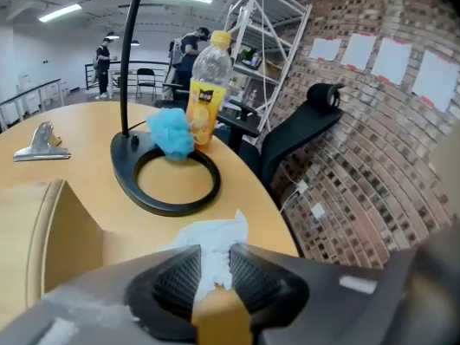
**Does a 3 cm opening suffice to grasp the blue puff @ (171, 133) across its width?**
no

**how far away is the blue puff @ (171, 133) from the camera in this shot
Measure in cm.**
Around 20.3 cm.

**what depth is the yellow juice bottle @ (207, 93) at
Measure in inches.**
It's 7.6 in away.

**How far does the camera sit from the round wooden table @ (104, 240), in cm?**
It's 10.9 cm away.

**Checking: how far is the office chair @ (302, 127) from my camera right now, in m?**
About 0.613 m.

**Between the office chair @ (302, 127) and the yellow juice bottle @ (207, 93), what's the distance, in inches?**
Close to 26.7 in.

